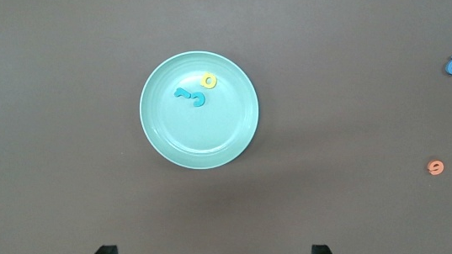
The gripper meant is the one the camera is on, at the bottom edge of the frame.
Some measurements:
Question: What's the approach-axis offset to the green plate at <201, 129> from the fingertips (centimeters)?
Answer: 40.5 cm more.

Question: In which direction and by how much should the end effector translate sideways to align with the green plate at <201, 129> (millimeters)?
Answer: 51 mm to the left, approximately.

